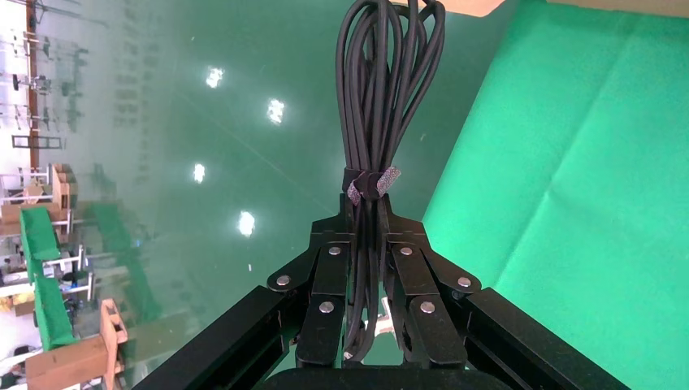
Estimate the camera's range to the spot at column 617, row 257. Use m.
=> Roughly 0.337 m
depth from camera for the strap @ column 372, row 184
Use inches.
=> Roughly 6.0 in
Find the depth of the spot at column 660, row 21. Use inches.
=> Roughly 11.7 in
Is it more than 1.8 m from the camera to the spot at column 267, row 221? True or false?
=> False
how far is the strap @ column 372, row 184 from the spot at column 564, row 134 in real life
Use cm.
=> Roughly 29.6 cm
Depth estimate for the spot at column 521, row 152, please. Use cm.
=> Roughly 38.1 cm
